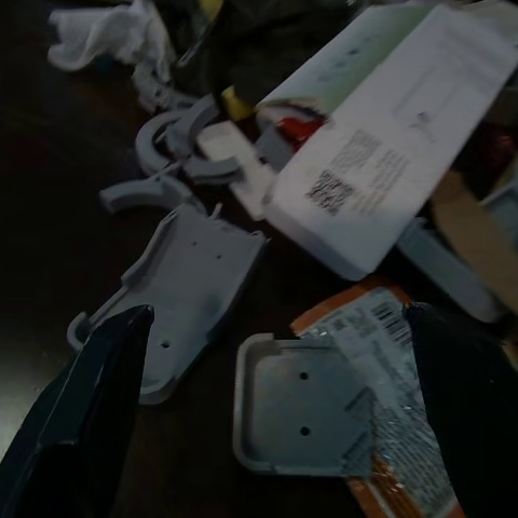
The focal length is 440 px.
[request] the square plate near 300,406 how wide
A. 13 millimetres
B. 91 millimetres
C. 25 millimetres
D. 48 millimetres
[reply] D.
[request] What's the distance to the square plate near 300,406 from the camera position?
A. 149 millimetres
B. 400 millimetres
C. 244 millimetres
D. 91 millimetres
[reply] A.
